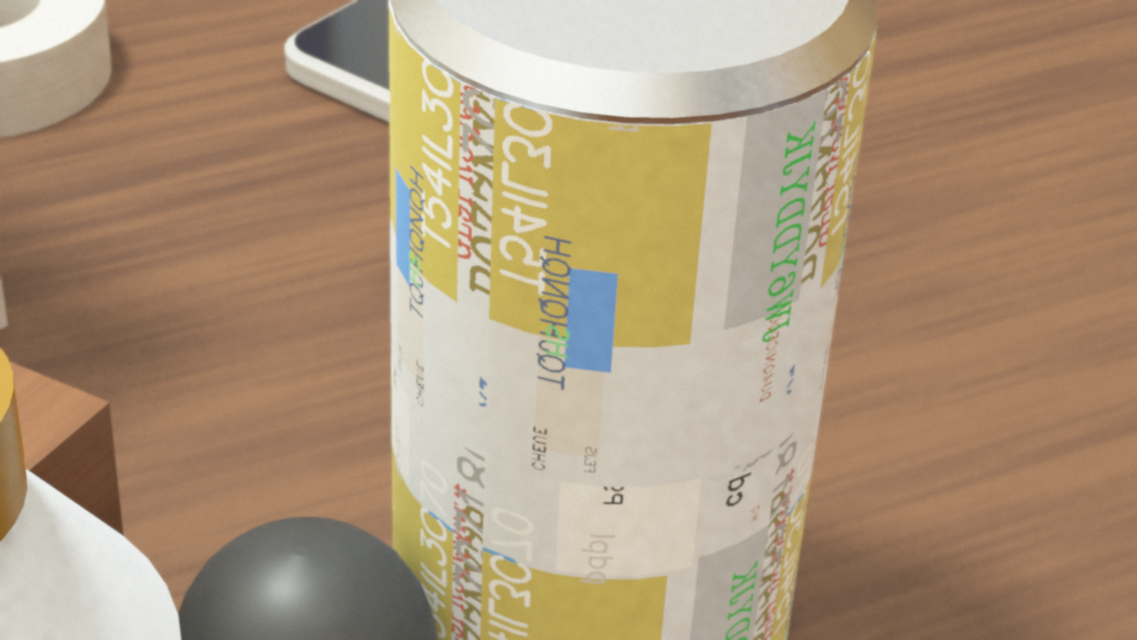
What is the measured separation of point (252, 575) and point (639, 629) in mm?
57

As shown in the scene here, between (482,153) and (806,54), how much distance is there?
4.3 cm

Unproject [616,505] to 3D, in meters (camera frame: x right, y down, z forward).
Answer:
(0.007, 0.026, 0.298)

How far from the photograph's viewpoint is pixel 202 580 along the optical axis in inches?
12.32

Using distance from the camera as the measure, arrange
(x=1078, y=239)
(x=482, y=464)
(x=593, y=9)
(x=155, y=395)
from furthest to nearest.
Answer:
(x=1078, y=239) > (x=155, y=395) > (x=482, y=464) > (x=593, y=9)

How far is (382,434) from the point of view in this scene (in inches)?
15.50

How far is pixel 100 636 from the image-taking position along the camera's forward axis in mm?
219

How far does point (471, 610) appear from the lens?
31.9cm

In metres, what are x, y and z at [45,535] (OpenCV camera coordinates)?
(-0.054, 0.022, 0.218)

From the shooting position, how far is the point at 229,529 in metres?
0.371

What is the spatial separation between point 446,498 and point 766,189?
0.236 ft

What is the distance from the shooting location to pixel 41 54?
1.527 feet

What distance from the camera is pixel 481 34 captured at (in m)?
0.267

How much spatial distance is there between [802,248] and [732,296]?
0.012 m

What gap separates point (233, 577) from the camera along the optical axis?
0.308 m

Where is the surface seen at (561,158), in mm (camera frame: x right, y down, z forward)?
(-1, -20, 266)

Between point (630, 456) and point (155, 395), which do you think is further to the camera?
point (155, 395)

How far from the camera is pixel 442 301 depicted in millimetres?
291

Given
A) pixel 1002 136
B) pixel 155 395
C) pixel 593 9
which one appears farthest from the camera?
pixel 1002 136

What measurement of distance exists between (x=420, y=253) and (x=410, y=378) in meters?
0.024

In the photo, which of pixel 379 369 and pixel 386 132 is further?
pixel 386 132

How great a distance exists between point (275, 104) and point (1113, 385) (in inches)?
7.82

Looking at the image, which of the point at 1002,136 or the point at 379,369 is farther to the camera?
the point at 1002,136
